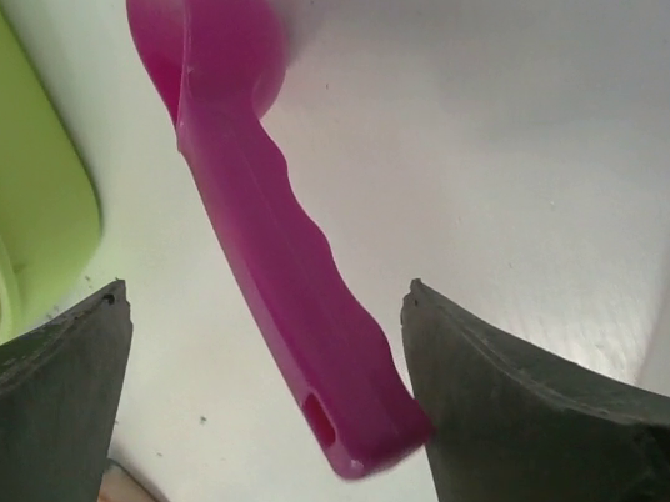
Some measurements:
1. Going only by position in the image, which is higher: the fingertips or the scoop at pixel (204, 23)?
In the image, the scoop at pixel (204, 23) appears higher than the fingertips.
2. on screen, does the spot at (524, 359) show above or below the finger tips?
The spot at (524, 359) appears below the finger tips in the picture.
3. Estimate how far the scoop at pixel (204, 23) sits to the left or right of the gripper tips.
That's 2.0 centimeters left.
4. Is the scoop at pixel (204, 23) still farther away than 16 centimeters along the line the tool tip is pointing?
no
